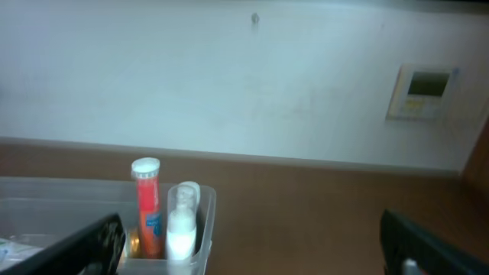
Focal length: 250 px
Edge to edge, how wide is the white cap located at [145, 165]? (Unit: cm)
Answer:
roughly 3.3 cm
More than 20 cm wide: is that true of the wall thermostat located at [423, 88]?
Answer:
no
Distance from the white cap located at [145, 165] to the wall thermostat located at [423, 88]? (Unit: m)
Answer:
roughly 0.627 m
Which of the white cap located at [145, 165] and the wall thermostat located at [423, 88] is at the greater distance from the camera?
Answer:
the wall thermostat
